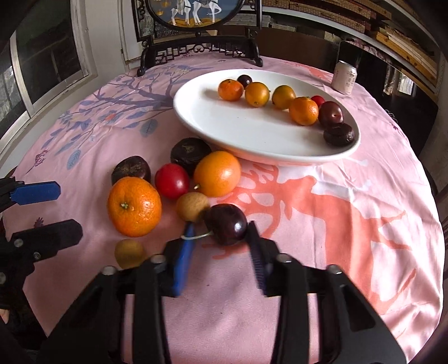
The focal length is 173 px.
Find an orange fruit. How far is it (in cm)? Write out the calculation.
Location: (217, 174)
Edges: (200, 192), (234, 156)
Size in pixels = √((234 − 200)² + (192 − 156)²) = 50 px
True size ≈ 3.9 cm
Depth = focal length × true size ÷ size in pixels = 173 × 3.9 ÷ 50 = 13.5 cm
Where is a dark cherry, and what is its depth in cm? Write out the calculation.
Location: (226, 221)
Edges: (216, 204), (237, 243)
Size in pixels = √((237 − 216)² + (243 − 204)²) = 44 px
True size ≈ 2.9 cm
Depth = focal length × true size ÷ size in pixels = 173 × 2.9 ÷ 44 = 11.4 cm
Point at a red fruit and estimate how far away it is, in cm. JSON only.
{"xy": [171, 180], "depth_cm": 13.0}
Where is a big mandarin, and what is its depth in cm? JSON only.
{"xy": [134, 205], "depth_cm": 10.4}
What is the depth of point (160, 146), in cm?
18.8
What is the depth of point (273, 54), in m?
0.88
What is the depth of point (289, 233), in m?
0.12
